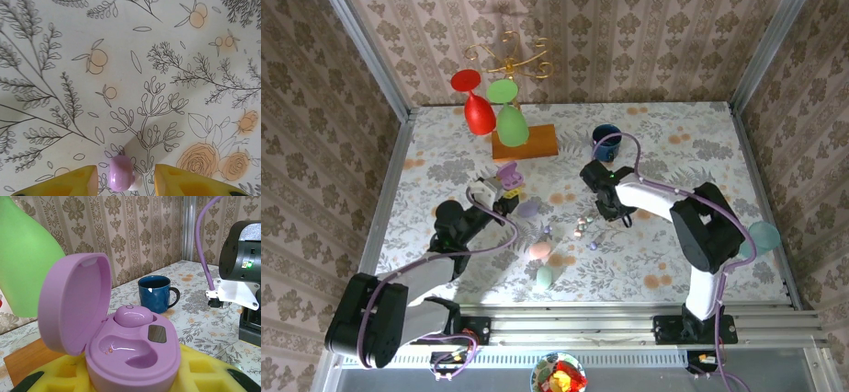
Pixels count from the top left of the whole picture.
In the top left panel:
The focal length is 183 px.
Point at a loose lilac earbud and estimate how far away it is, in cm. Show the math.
Position in the image: (120, 173)
Edge pixels: (121, 155), (121, 191)
Size in the image = 191 − 155 = 36 px
Real size ≈ 2.2 cm
Depth = focal length × real size ÷ size in the image = 183 × 2.2 ÷ 36 = 11.2 cm
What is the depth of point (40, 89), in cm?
9.2
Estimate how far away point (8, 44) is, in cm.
8.4
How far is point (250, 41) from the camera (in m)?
0.13
